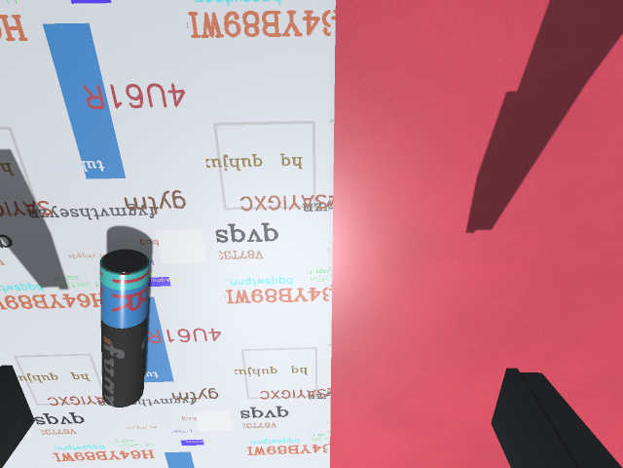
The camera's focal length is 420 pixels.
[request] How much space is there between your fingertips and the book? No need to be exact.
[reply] About 5 centimetres.
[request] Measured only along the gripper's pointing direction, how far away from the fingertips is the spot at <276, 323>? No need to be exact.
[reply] 3 centimetres forward.
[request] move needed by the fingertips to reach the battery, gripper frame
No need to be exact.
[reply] 3 centimetres left, 1 centimetre up and 2 centimetres forward to get there.
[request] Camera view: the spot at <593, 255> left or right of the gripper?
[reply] right
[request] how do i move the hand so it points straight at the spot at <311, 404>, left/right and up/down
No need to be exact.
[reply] Shift it 1 centimetre right and 4 centimetres down.
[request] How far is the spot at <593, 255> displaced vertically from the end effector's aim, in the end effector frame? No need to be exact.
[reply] 1 centimetre up relative to the gripper axis.
